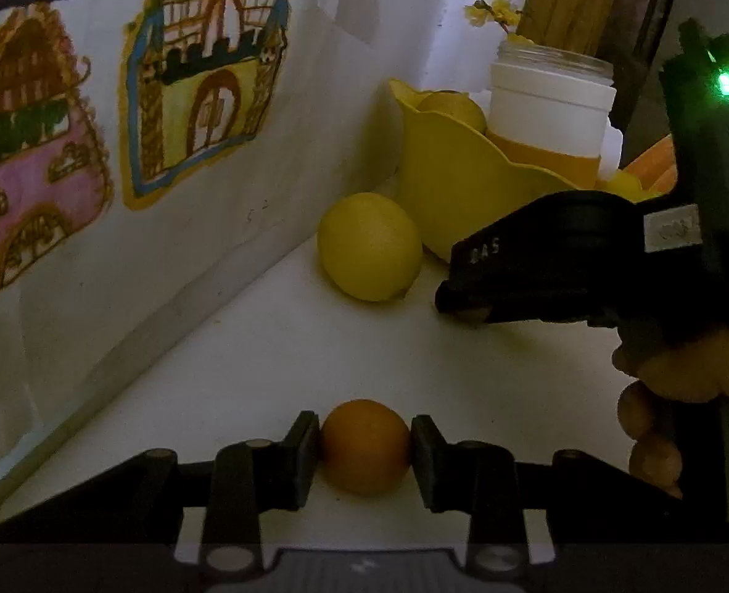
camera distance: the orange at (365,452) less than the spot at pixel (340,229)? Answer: Yes
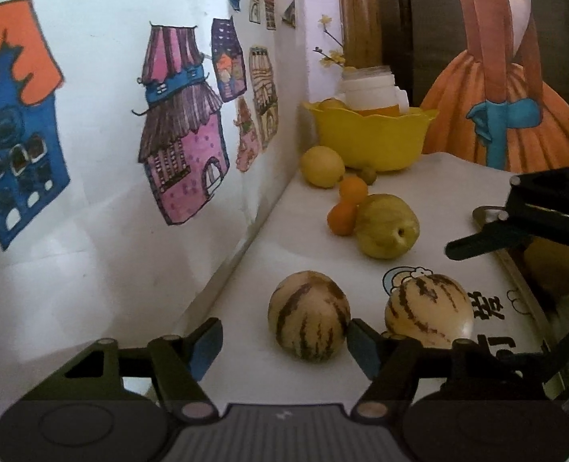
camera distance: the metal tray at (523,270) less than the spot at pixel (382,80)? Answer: Yes
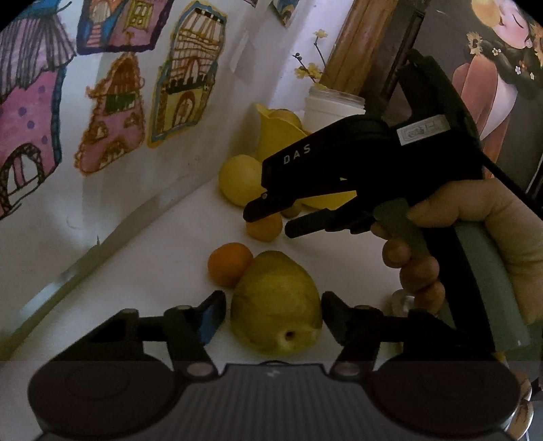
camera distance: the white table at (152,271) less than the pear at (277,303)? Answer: No
